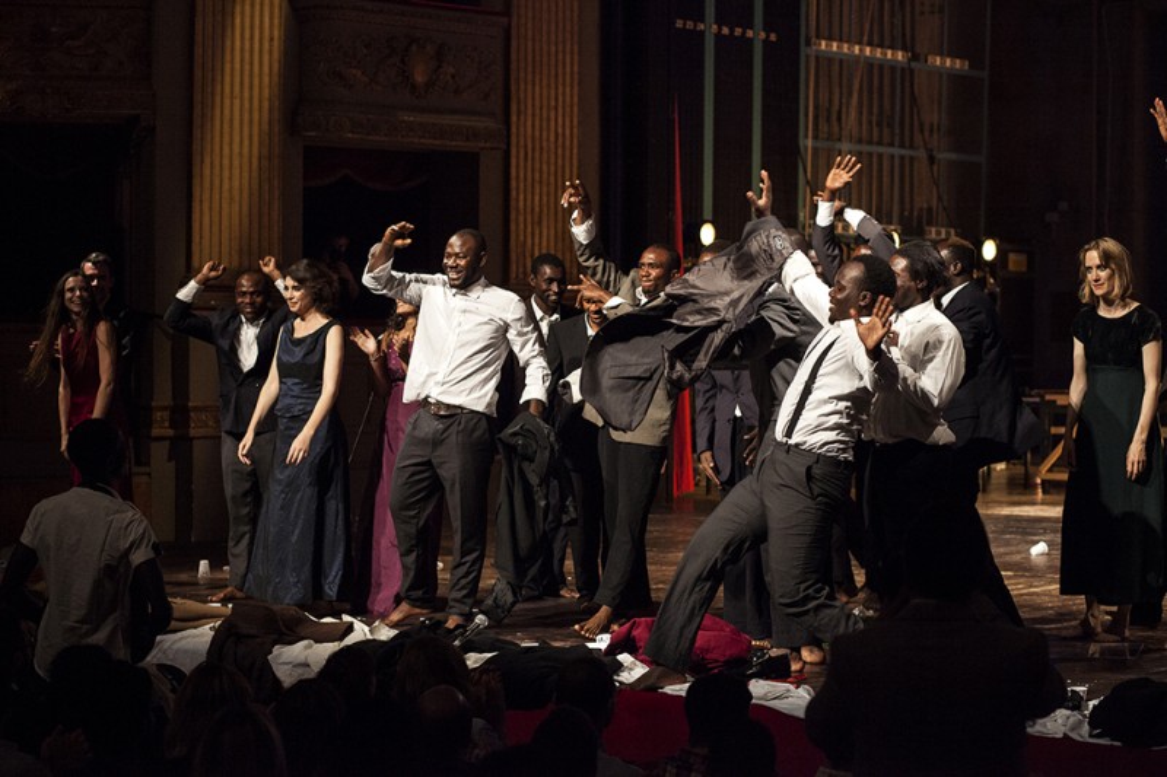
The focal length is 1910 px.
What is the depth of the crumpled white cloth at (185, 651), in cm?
743.4
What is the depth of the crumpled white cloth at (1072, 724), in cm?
602.7
